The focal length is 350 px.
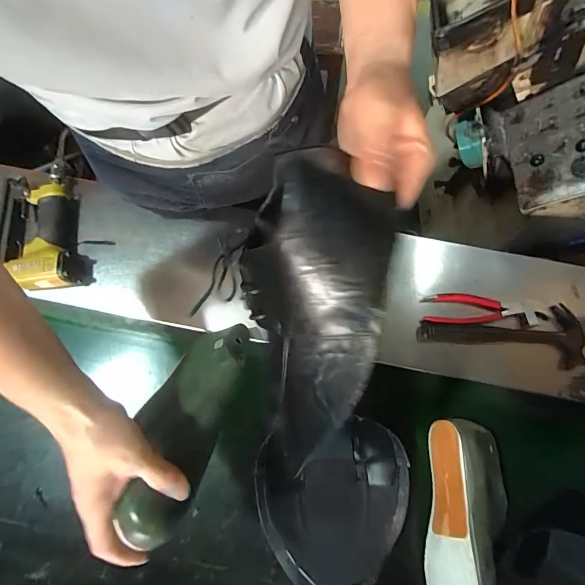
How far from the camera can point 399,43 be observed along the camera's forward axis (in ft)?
0.885

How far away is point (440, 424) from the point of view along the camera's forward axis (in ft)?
1.628

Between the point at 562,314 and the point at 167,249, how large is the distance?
0.642m

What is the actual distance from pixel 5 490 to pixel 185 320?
1.139 ft

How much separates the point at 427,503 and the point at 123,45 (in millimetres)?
615

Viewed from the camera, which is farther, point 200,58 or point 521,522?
point 521,522

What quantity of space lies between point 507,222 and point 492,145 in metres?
0.187

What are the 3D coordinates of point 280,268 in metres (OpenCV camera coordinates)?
(-0.009, -0.017, 0.248)

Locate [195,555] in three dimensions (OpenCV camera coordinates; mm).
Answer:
(-134, 361, 478)

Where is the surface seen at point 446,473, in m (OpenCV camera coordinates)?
(0.206, 0.241, 0.464)

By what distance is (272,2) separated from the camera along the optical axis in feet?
0.937

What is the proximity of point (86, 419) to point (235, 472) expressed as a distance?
0.280m

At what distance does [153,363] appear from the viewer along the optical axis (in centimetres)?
56.1

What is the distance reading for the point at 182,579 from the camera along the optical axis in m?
0.474

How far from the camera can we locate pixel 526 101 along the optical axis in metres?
0.724

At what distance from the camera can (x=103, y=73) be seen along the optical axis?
0.241 metres

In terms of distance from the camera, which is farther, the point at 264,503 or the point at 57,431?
the point at 264,503

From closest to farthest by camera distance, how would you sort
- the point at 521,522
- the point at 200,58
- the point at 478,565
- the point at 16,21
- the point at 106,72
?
1. the point at 16,21
2. the point at 106,72
3. the point at 200,58
4. the point at 478,565
5. the point at 521,522

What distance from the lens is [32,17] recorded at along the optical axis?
194 millimetres

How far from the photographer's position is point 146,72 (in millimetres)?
257

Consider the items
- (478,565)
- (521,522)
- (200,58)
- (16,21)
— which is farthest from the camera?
(521,522)

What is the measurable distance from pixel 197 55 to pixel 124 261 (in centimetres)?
38.6

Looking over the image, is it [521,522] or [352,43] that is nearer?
[352,43]
